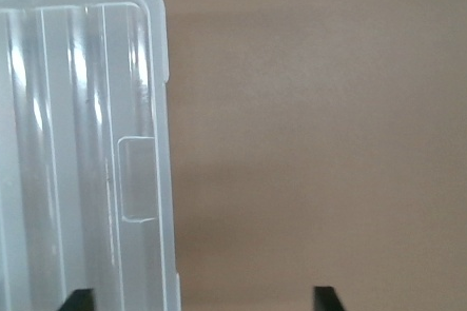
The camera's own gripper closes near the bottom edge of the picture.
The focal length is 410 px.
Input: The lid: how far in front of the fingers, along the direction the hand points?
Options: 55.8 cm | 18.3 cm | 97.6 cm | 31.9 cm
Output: 31.9 cm
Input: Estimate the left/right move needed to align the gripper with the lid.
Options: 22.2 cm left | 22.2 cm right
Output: 22.2 cm left
